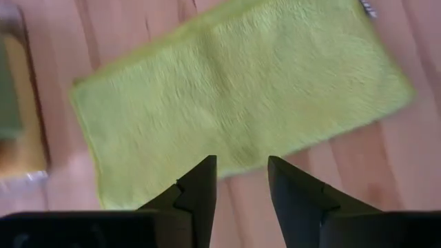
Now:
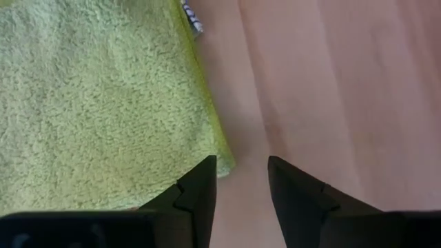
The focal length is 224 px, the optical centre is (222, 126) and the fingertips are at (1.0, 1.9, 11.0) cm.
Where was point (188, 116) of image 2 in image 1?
[377, 71]
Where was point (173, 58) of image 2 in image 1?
[361, 35]
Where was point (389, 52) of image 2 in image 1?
out of view
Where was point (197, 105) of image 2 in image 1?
[384, 62]
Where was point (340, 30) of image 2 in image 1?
out of view
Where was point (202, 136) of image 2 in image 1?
[389, 83]
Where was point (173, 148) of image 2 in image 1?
[367, 93]
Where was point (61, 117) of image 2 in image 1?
[281, 82]
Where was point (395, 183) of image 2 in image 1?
out of view
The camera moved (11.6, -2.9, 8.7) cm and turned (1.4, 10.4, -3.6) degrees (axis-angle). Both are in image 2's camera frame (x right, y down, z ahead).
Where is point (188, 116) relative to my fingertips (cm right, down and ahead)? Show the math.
In image 1: (377, 71)
Lens distortion: small
Corrected for the turn = (377, 71) rotated by (-1.4, -10.4, 3.6) degrees = (325, 90)
Shift in x = 325 − 188 = 137 px
Pixels from centre = 325 − 222 = 103 px
Depth = (focal length × move right − pixels from centre × move ahead) ÷ shift = (224 × 11.6 − 103 × 8.7) ÷ 137 = (2598.4 − 896.1) ÷ 137 = 1702.3 ÷ 137 = 12.4 cm
Right of the camera = (x − centre x) × depth ÷ focal length = (188 − 222) × 12.4 ÷ 224 = -1.9 cm
Down from the camera = (y − centre y) × depth ÷ focal length = (116 − 126) × 12.4 ÷ 224 = -0.6 cm
Offset = (right, down, depth) − fingertips = (-1.9, -0.6, 12.4) − (1.0, 1.9, 11.0) = (-2.9, -2.5, 1.4) cm
Between the fingers? no
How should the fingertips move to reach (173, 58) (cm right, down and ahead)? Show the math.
In image 1: (361, 35)
Lens distortion: small
Corrected for the turn = (361, 35) rotated by (-1.4, -10.4, 3.6) degrees = (314, 56)
Shift in x = 314 − 173 = 141 px
Pixels from centre = 314 − 222 = 92 px
Depth = (focal length × move right − pixels from centre × move ahead) ÷ shift = (224 × 11.6 − 92 × 8.7) ÷ 141 = (2598.4 − 800.4) ÷ 141 = 1798 ÷ 141 = 12.8 cm
Right of the camera = (x − centre x) × depth ÷ focal length = (173 − 222) × 12.8 ÷ 224 = -2.8 cm
Down from the camera = (y − centre y) × depth ÷ focal length = (58 − 126) × 12.8 ÷ 224 = -3.9 cm
Offset = (right, down, depth) − fingertips = (-2.8, -3.9, 12.8) − (1.0, 1.9, 11.0) = (-3.8, -5.8, 1.8) cm
Between the fingers? no
